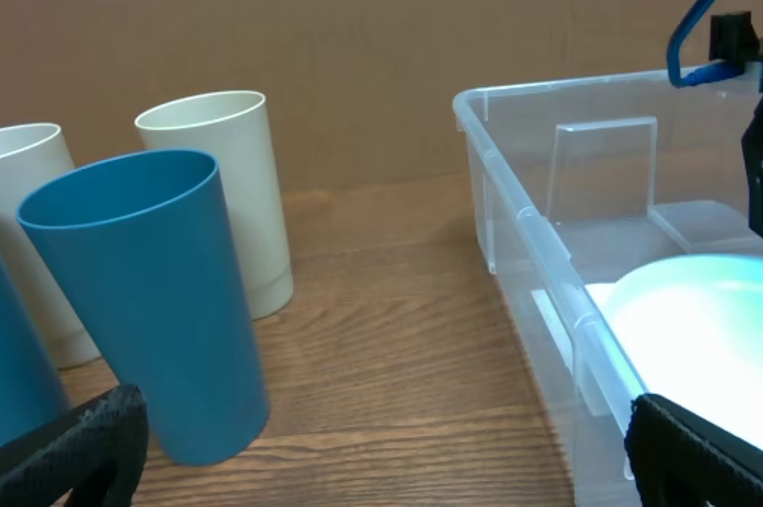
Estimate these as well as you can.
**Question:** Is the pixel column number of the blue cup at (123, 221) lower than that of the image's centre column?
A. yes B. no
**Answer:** A

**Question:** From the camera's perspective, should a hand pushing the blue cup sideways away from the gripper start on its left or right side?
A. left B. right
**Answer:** B

